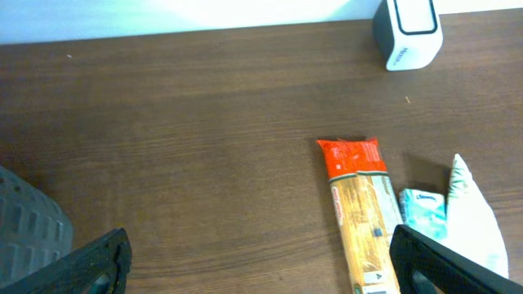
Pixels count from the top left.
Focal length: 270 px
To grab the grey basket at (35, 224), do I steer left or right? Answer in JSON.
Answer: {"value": "left"}
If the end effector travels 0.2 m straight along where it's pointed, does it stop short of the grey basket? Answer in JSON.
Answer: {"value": false}
